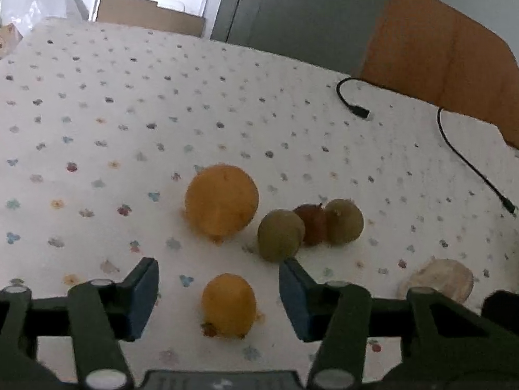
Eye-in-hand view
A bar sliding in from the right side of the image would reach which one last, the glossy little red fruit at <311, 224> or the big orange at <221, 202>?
the big orange
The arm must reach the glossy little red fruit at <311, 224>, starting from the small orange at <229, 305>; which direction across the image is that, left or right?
right
